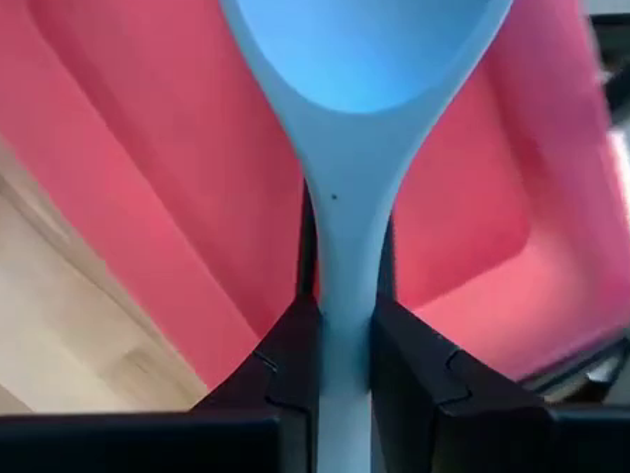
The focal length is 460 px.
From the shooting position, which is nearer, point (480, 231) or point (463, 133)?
point (463, 133)

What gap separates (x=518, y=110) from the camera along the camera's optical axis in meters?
0.214

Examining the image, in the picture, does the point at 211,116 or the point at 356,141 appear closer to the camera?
the point at 356,141

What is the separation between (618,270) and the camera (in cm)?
20.8

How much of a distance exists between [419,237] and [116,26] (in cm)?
17.7

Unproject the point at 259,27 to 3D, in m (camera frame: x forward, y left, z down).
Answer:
(0.082, 0.010, -0.037)

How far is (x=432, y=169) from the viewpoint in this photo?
0.774ft

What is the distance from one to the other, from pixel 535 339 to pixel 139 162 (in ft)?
0.688

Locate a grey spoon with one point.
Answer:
(350, 75)

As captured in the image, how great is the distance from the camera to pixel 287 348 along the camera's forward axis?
0.077 meters

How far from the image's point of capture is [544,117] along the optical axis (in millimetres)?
204

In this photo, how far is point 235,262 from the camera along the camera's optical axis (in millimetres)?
239

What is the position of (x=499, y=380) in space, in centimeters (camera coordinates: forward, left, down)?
(6.8, -2.7, 2.1)

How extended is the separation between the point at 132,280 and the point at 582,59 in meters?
0.192

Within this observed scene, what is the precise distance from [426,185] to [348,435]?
0.535 feet

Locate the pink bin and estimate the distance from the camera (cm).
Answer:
(139, 145), 21.1 cm

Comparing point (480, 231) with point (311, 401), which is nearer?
point (311, 401)

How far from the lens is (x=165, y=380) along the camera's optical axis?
26.3 cm

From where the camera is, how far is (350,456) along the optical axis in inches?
4.07
